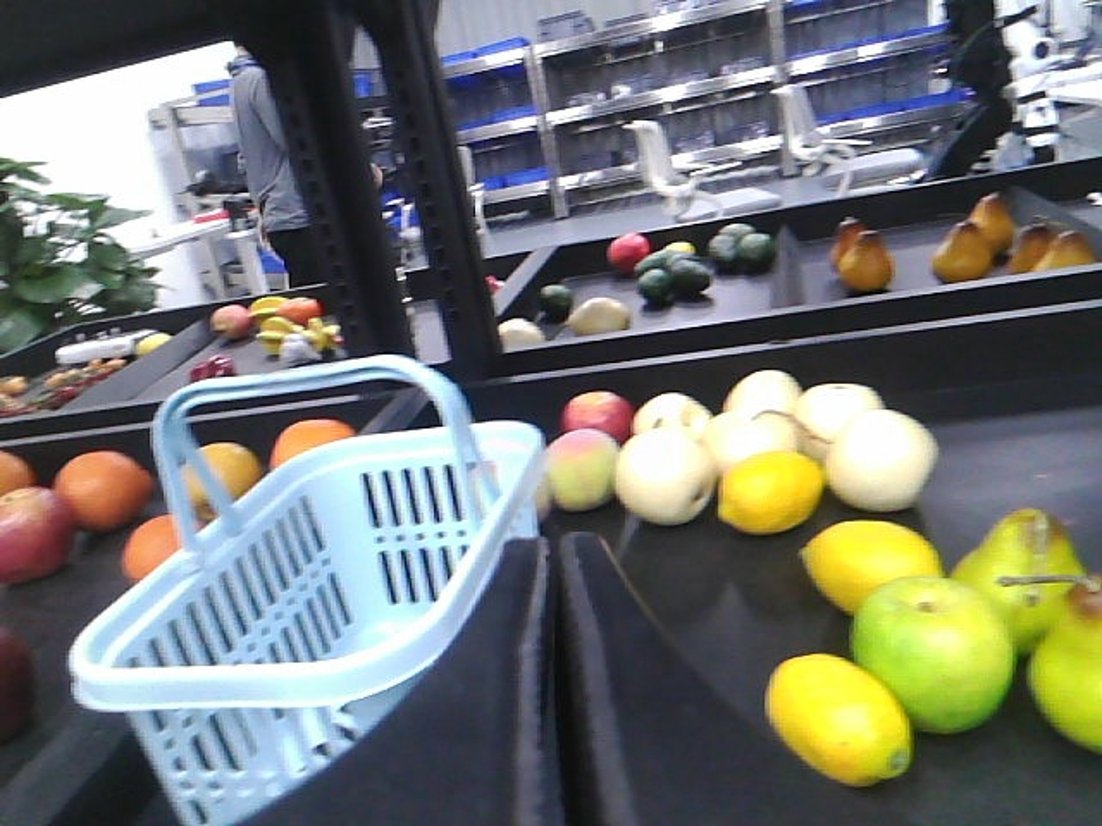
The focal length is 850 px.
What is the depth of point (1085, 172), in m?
1.503
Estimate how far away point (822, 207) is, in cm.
160.8
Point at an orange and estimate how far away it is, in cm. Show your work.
Location: (105, 486)
Opposite edges: (84, 454), (129, 521)
Span in pixels = √((129 − 84)² + (521 − 454)²) = 81 px
Real span ≈ 9.1 cm
Depth = focal length × real span ÷ span in pixels = 850 × 9.1 ÷ 81 = 95.5 cm
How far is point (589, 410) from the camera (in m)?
0.855
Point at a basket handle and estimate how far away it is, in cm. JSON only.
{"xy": [174, 439], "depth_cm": 48.8}
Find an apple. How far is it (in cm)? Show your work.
Location: (927, 635)
Opposite edges: (892, 689), (987, 604)
Span in pixels = √((987 − 892)² + (689 − 604)²) = 127 px
Real span ≈ 6.7 cm
Depth = focal length × real span ÷ span in pixels = 850 × 6.7 ÷ 127 = 44.8 cm
